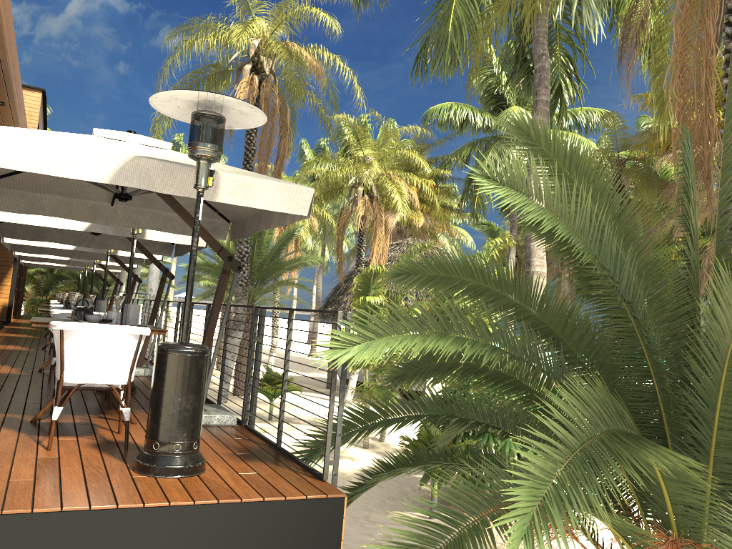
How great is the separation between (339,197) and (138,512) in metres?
20.0

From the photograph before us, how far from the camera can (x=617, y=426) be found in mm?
2993

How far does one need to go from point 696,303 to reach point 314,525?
113 inches

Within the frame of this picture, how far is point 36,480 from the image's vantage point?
321cm

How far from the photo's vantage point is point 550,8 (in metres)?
8.47

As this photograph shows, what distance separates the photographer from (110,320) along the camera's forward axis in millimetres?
4804

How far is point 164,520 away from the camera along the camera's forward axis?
3032 millimetres

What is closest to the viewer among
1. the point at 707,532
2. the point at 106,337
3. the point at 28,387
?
the point at 707,532

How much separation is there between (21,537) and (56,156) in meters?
2.18

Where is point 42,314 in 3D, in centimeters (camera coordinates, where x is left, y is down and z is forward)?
(1554, 252, 3045)

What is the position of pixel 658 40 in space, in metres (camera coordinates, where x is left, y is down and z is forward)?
(-4.10, -3.11, 8.88)

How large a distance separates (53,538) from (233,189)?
2.37m

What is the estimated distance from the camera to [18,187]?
583 centimetres

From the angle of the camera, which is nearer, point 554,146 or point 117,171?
point 117,171

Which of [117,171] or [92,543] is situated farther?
[117,171]

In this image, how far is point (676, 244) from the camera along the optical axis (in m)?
28.0

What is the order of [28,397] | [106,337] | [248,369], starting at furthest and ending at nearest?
[28,397] → [248,369] → [106,337]

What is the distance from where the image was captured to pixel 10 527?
2.75 meters

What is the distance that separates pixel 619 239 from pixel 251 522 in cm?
304

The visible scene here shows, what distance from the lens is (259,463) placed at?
3981mm

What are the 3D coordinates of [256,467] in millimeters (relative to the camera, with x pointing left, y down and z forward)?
(672, 1255, 3884)

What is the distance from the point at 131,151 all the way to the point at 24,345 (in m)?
8.50
